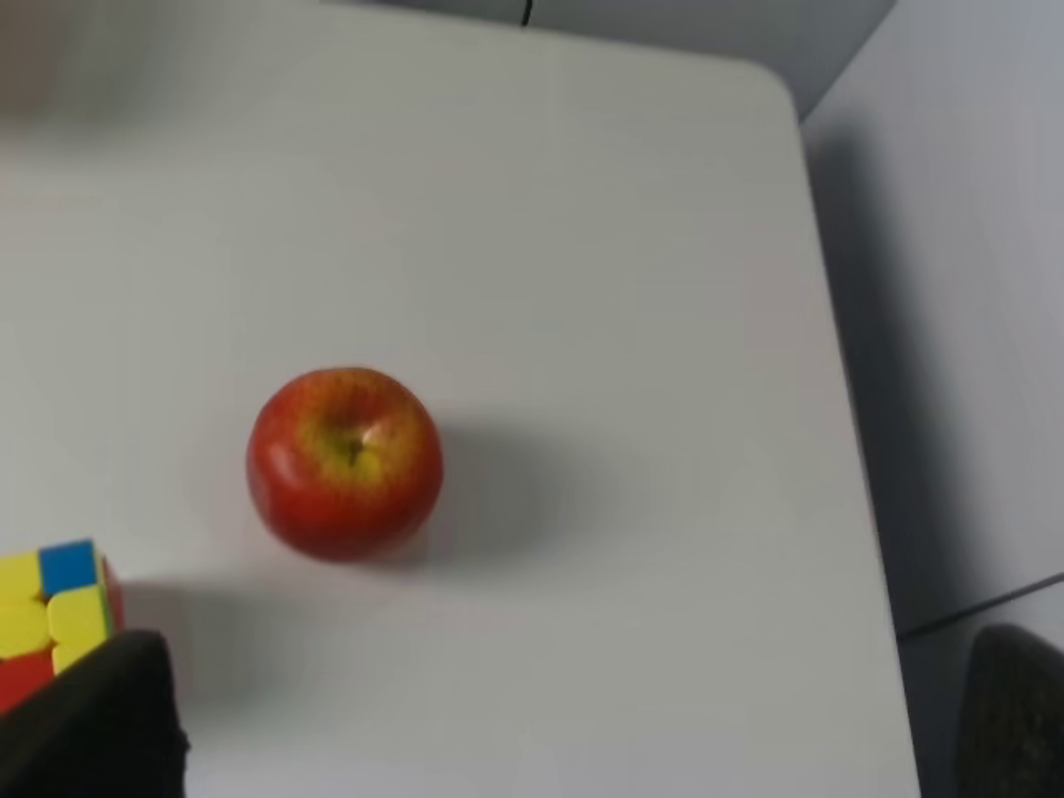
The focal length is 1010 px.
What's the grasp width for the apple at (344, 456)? Around 7.7 cm
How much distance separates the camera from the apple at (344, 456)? Around 40.3 cm
